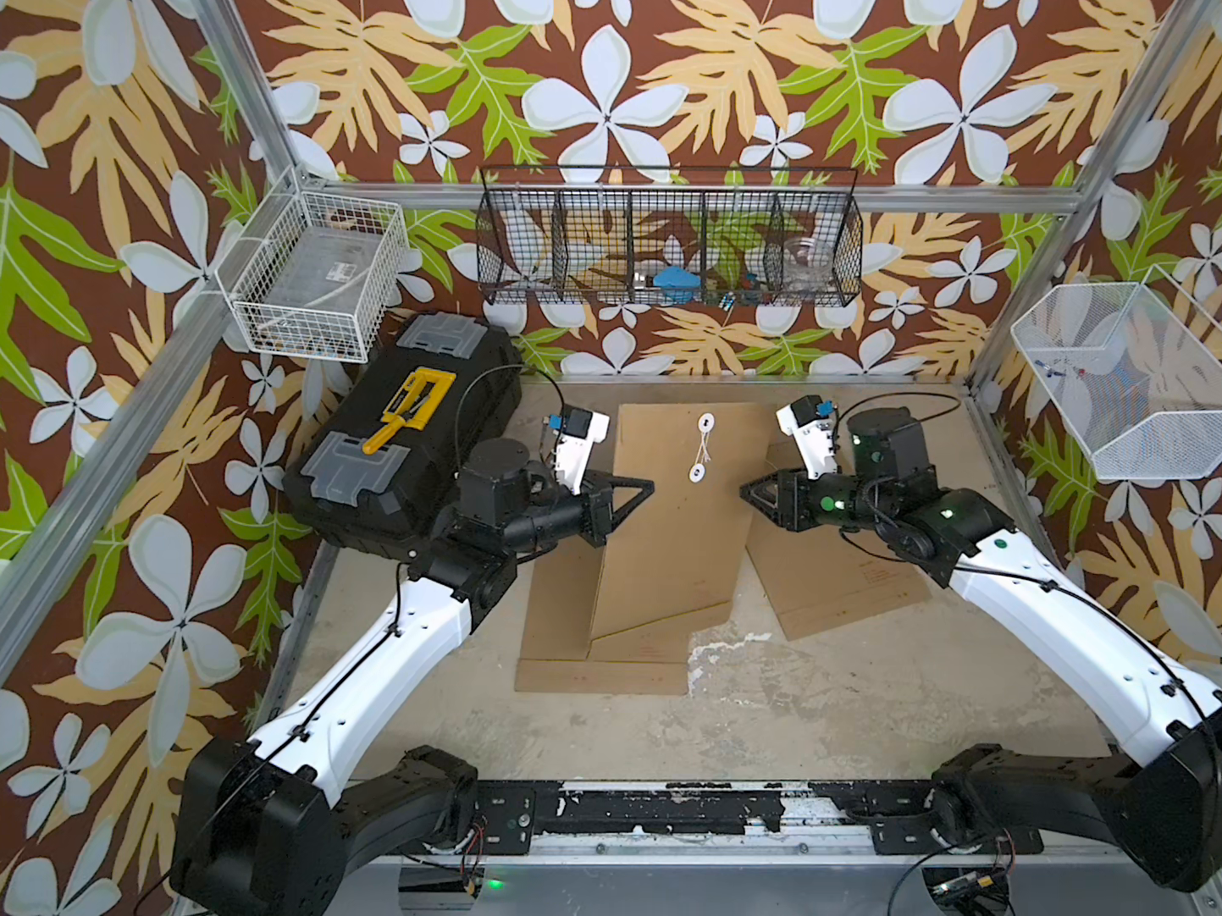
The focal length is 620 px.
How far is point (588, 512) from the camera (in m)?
0.650
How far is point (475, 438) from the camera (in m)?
0.989
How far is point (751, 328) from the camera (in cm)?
116.3
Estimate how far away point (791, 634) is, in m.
0.918
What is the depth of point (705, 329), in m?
1.180
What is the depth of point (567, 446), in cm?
66.3
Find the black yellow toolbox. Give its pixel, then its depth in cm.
(365, 481), 85.7 cm
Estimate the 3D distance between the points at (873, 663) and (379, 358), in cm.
89.7
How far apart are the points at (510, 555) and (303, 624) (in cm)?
57.3
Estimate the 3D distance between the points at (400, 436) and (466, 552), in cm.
37.7
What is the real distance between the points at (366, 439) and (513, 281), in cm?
39.1
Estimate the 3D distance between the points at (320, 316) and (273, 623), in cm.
46.7
